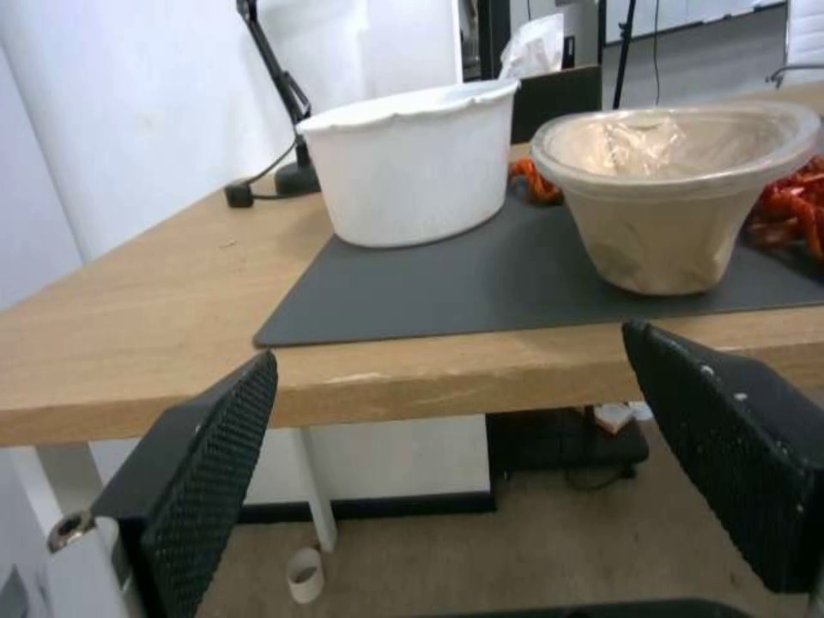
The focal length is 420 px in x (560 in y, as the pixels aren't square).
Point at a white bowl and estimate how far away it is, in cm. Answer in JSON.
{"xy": [410, 166], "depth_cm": 34.3}
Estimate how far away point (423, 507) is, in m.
1.131
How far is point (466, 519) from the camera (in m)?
1.102
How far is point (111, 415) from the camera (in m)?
0.256
